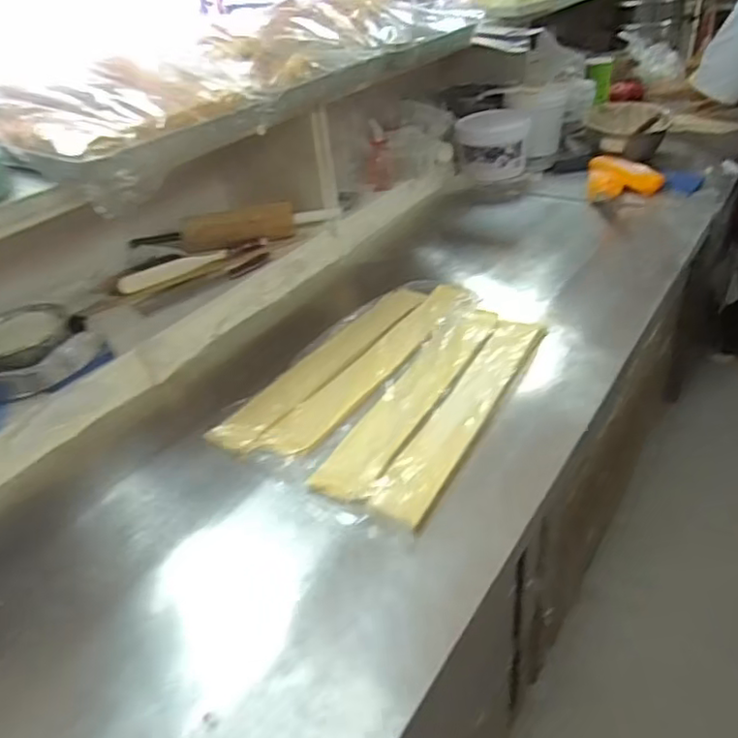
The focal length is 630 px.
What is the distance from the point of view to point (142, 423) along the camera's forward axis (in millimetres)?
1149

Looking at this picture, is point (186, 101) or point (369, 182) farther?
point (369, 182)

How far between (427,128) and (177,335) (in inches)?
45.60

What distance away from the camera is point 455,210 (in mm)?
1984

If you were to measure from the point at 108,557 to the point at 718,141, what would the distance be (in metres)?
2.17

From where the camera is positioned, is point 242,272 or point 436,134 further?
point 436,134

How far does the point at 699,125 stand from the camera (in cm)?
211.0

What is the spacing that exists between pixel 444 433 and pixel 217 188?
108.5 centimetres

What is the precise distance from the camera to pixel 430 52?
1742mm

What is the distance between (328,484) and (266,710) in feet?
1.11

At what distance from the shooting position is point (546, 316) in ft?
4.26

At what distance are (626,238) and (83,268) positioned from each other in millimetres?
1374

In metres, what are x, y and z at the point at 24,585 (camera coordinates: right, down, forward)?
(-0.488, 0.307, 0.887)

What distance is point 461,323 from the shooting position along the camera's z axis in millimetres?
1277

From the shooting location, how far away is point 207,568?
0.87 meters

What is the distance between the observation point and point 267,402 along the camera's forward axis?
1.12 meters

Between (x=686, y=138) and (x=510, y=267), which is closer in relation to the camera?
(x=510, y=267)

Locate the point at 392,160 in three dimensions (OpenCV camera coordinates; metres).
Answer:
(0.068, -0.602, 1.803)

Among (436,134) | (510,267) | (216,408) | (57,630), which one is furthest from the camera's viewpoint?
(436,134)

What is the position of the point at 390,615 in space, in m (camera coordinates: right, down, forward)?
(0.027, 0.305, 0.773)

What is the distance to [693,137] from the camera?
2.12m

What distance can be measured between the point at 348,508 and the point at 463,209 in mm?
1329

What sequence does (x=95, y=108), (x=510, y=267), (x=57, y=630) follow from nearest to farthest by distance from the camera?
(x=57, y=630) < (x=95, y=108) < (x=510, y=267)
